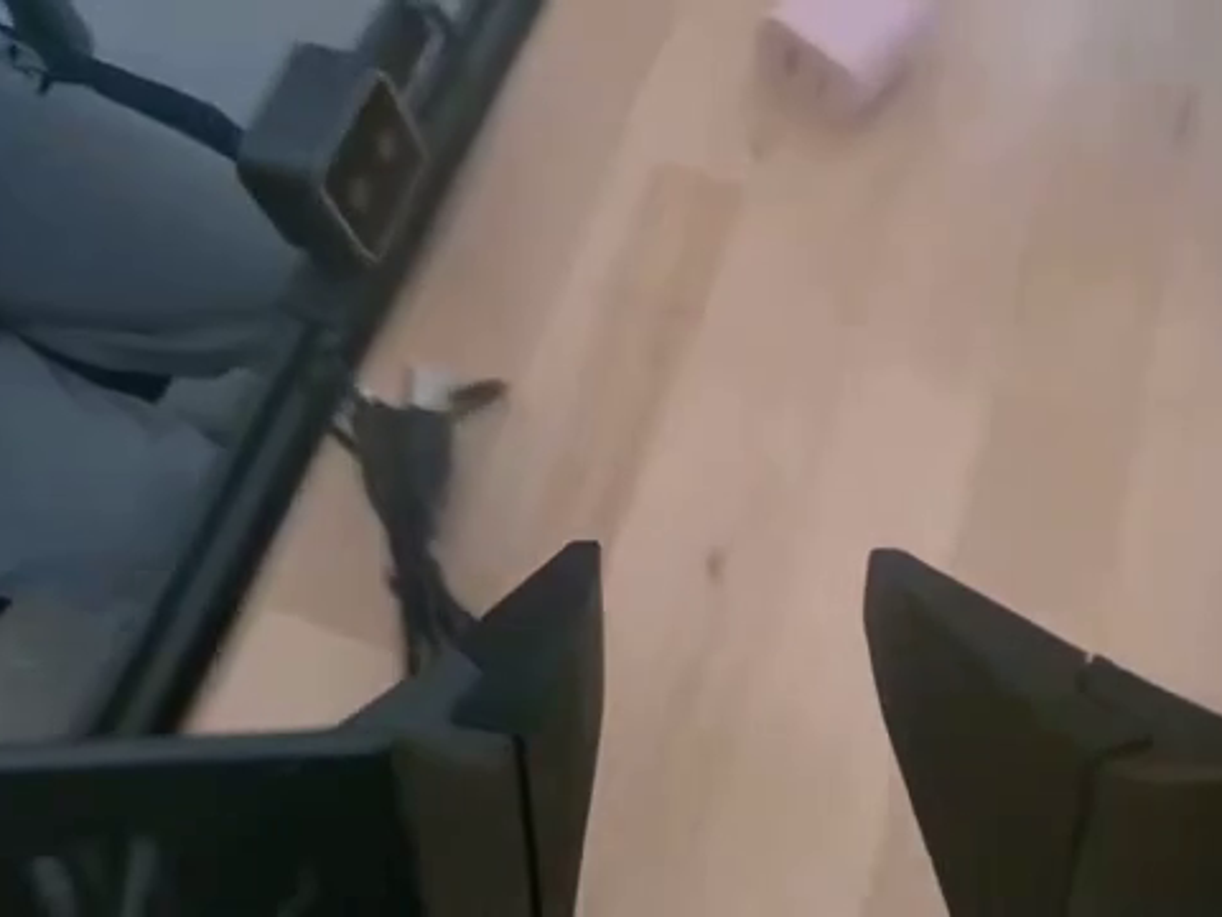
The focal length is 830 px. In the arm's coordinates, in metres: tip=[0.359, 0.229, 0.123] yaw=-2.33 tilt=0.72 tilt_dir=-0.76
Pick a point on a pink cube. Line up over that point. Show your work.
Pink cube: pixel (836, 42)
Spot straight below the gripper: (700, 686)
Gap right in the image ≈ 0.043 m
Gap up in the image ≈ 0.193 m
Image right, in the arm's axes = (cos(yaw), sin(yaw)) = (cos(-2.33), sin(-2.33)) = (-0.688, -0.725)
Image up, in the arm's axes = (-sin(yaw), cos(yaw)) = (0.725, -0.688)
Move = gap right × image right + gap up × image up = 0.043 × (-0.688, -0.725) + 0.193 × (0.725, -0.688) = (0.110, -0.164) m
Goal = tip + move = (0.359, 0.229) + (0.110, -0.164) = (0.469, 0.065) m
Length of the move = √(0.110² + (-0.164)²) = 0.197 m
Already lined up (within 0.02 m)? 0.197 ≥ 0.02, so no
